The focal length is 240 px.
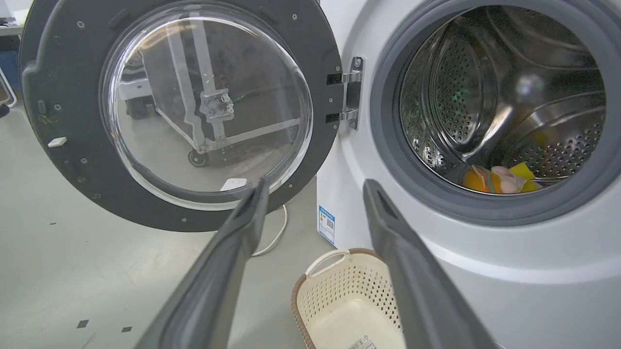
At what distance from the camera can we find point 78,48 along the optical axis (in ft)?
0.858

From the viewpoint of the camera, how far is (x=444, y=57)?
662 mm

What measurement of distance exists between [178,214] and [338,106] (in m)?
0.355

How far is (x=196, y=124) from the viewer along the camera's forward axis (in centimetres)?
34.3

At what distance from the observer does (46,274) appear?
65.8 cm

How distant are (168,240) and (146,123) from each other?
59.7 cm

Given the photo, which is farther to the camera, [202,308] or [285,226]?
[285,226]

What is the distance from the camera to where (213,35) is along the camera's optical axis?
0.983 ft

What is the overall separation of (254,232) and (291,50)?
35.2 cm

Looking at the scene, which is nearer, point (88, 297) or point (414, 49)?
point (414, 49)

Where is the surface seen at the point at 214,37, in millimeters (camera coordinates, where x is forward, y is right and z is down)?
(300, -121, -175)

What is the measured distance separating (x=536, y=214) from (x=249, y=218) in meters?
0.385

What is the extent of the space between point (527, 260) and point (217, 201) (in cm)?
46.3

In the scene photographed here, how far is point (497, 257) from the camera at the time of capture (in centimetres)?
35.2

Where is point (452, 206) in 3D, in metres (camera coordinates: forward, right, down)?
(0.393, 0.240, 0.055)

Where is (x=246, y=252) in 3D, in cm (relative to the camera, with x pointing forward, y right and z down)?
(8.3, -2.2, 2.8)

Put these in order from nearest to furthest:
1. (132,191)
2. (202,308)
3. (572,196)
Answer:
(202,308) < (572,196) < (132,191)

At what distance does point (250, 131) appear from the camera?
0.369 m

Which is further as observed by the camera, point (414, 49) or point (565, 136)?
point (565, 136)

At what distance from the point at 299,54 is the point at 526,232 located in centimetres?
42.1

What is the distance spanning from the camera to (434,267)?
68 millimetres

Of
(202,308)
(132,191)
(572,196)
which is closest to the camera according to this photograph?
(202,308)

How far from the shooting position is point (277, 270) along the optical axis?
0.679 metres
